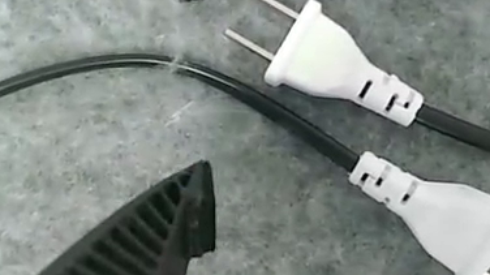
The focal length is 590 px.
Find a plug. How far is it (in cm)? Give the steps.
Location: (318, 59)
Opposite edges: (315, 96), (337, 23)
Span in pixels = √((337 − 315)² + (96 − 23)²) = 76 px
True span ≈ 1.9 cm
Depth = focal length × true span / span in pixels = 590 × 1.9 / 76 = 14.8 cm
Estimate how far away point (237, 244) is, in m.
0.153
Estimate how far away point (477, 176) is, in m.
0.157
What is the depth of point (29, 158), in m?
0.155
